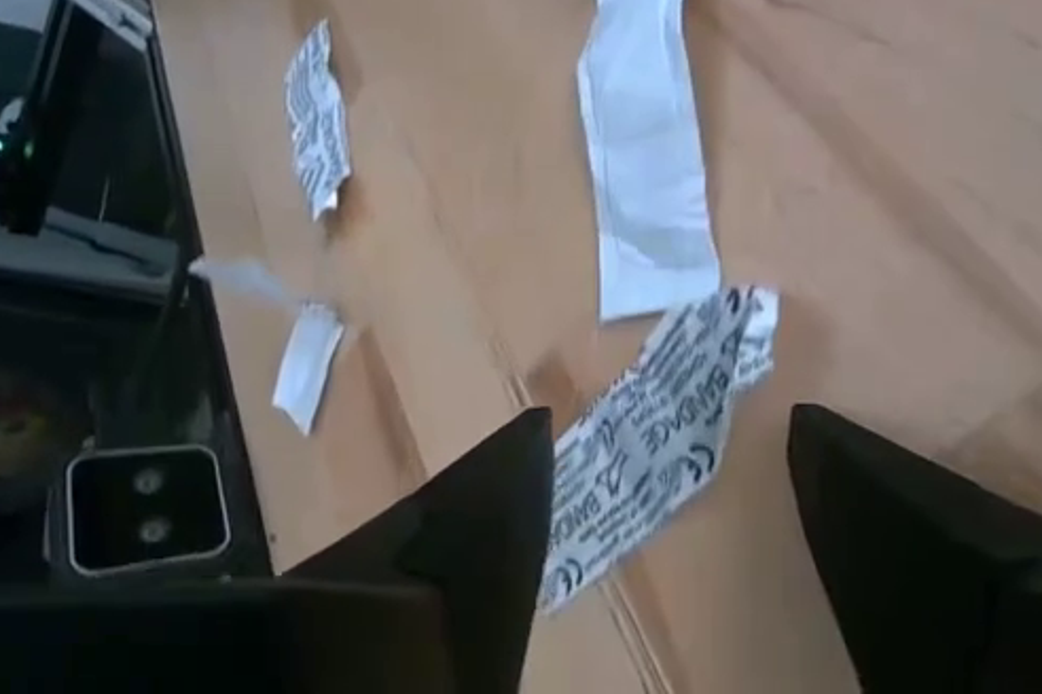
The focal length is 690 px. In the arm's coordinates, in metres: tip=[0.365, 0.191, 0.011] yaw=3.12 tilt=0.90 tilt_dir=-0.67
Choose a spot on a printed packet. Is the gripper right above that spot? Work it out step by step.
Printed packet: pixel (655, 434)
Spot straight below the gripper: (739, 427)
Gap right in the picture ≈ -0.018 m
Gap up in the picture ≈ -0.001 m
Picture right, in the arm's axes = (cos(yaw), sin(yaw)) = (cos(3.12), sin(3.12)) = (-1.000, 0.022)
Picture up, in the arm's axes = (-sin(yaw), cos(yaw)) = (-0.022, -1.000)
Move = gap right * picture right + gap up * picture up = -0.018 * (-1.000, 0.022) + (-0.001) * (-0.022, -1.000) = (0.018, 0.001) m
Target = tip + move = (0.365, 0.191) + (0.018, 0.001) = (0.383, 0.192) m
Distance to move = sqrt(0.018^2 + 0.001^2) = 0.018 m
Lined up (within 0.02 m)? 0.018 < 0.02, so yes
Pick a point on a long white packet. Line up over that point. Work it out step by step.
Long white packet: pixel (642, 144)
Spot straight below the gripper: (739, 427)
Gap right in the picture ≈ -0.020 m
Gap up in the picture ≈ 0.057 m
Picture right, in the arm's axes = (cos(yaw), sin(yaw)) = (cos(3.12), sin(3.12)) = (-1.000, 0.022)
Picture up, in the arm's axes = (-sin(yaw), cos(yaw)) = (-0.022, -1.000)
Move = gap right * picture right + gap up * picture up = -0.020 * (-1.000, 0.022) + 0.057 * (-0.022, -1.000) = (0.019, -0.057) m
Target = tip + move = (0.365, 0.191) + (0.019, -0.057) = (0.384, 0.134) m
Distance to move = sqrt(0.019^2 + (-0.057)^2) = 0.060 m
Lined up already (within 0.02 m)? 0.060 >= 0.02, so no
